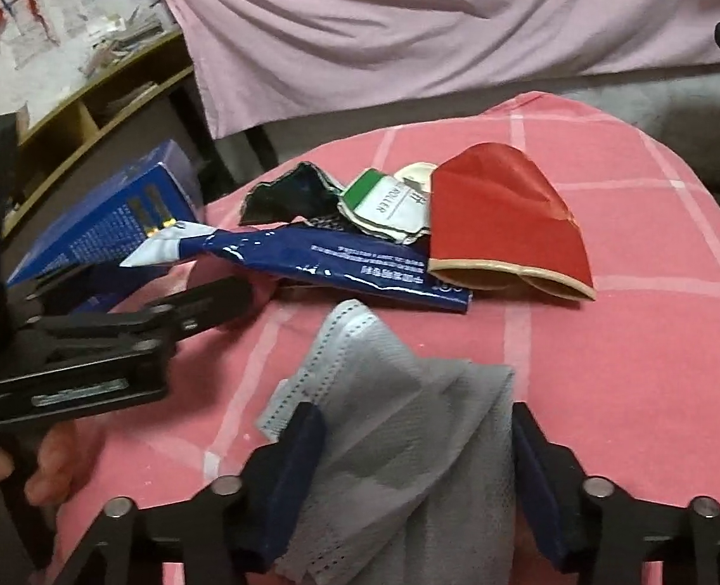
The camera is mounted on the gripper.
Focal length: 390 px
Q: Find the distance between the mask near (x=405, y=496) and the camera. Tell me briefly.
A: The mask near (x=405, y=496) is at a depth of 92 millimetres.
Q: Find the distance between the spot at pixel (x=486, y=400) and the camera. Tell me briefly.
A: The spot at pixel (x=486, y=400) is at a depth of 108 millimetres.
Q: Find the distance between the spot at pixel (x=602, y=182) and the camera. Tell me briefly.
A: The spot at pixel (x=602, y=182) is at a depth of 196 millimetres.
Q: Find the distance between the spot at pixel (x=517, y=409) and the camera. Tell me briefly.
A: The spot at pixel (x=517, y=409) is at a depth of 102 millimetres.
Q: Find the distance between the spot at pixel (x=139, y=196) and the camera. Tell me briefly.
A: The spot at pixel (x=139, y=196) is at a depth of 240 millimetres.
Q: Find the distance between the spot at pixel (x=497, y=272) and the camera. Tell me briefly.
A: The spot at pixel (x=497, y=272) is at a depth of 139 millimetres.
